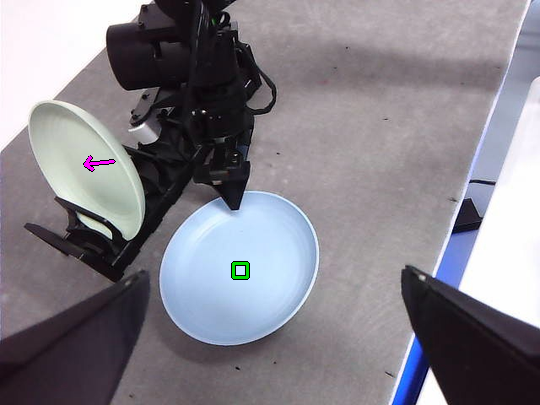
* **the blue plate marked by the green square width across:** 20.0 cm
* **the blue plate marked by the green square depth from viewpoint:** 48.1 cm
